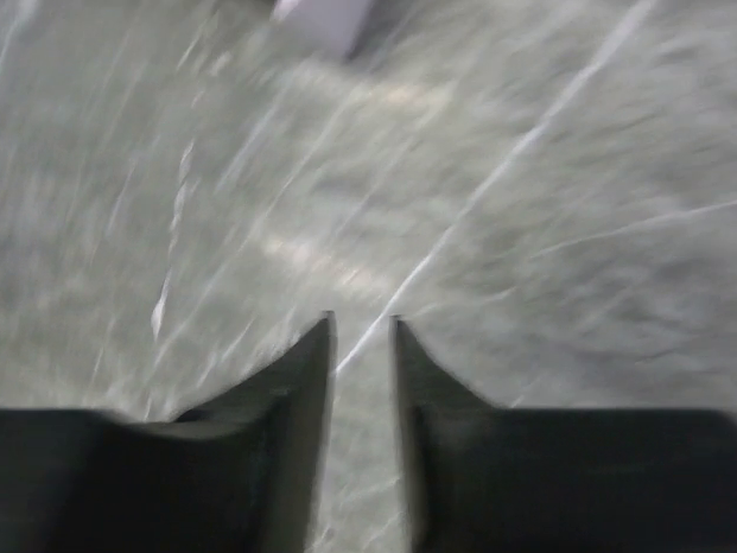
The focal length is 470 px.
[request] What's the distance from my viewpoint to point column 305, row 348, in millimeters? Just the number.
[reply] 116
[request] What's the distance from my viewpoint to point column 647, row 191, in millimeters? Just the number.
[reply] 187
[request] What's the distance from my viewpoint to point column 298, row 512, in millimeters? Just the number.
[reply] 84
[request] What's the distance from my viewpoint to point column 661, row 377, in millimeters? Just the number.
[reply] 198
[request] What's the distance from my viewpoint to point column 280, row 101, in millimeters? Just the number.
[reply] 224
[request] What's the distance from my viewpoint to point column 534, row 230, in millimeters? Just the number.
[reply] 202
